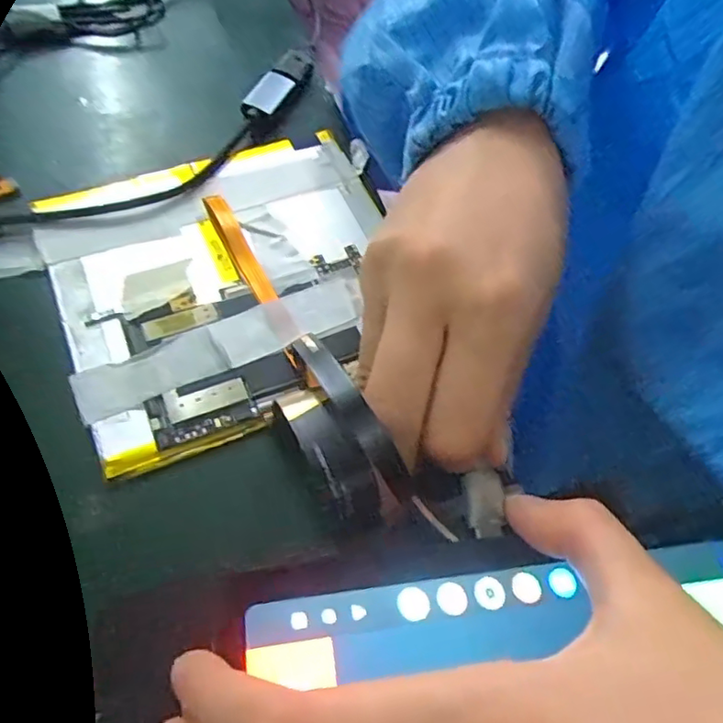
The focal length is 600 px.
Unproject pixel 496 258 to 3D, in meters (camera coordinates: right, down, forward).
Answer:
(0.036, -0.027, 0.158)

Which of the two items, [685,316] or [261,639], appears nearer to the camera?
[261,639]

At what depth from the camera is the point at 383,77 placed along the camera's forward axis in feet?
0.70

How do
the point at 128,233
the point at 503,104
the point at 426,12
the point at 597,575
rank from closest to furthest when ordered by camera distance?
the point at 597,575, the point at 503,104, the point at 426,12, the point at 128,233

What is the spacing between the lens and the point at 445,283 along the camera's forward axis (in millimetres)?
157

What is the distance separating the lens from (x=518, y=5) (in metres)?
0.19

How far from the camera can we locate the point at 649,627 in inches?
5.00

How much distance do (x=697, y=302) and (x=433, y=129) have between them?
0.10 meters

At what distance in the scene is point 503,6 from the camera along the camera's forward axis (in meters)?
0.19

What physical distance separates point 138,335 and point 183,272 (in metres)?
0.03

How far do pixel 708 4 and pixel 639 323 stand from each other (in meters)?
0.10

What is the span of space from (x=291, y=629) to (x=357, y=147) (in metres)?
0.20

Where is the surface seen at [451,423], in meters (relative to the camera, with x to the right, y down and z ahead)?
(0.024, 0.016, 0.157)

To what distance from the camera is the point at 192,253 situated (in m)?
0.23

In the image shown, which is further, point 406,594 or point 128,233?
point 128,233

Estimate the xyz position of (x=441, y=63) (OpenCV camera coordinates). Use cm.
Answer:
(2.7, -10.1, 20.2)

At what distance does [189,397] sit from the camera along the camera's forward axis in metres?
0.20

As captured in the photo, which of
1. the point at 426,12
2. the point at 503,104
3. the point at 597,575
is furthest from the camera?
the point at 426,12

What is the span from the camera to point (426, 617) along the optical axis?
5.92 inches

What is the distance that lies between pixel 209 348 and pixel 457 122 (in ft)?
0.37

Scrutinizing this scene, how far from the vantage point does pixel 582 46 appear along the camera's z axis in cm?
19.0

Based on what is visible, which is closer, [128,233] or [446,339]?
[446,339]

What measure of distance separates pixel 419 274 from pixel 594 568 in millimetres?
84
